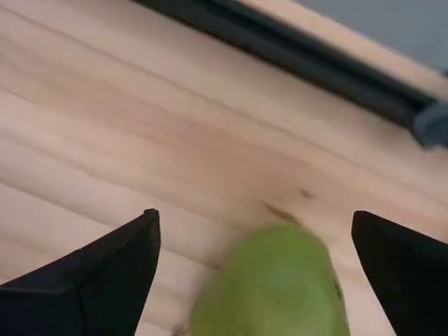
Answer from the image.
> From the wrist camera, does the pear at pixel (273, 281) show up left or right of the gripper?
right
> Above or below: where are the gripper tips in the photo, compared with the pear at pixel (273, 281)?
above
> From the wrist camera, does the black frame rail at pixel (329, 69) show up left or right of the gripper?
right
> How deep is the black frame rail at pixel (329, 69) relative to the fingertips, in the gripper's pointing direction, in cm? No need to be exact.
9 centimeters
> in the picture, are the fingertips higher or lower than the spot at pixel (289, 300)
higher
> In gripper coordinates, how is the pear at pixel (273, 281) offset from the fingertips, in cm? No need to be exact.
right 1 centimeter / down 6 centimeters / forward 4 centimeters
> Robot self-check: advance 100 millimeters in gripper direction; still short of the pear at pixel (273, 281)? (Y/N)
N
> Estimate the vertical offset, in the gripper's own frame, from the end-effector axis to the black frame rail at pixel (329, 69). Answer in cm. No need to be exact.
up 5 centimeters
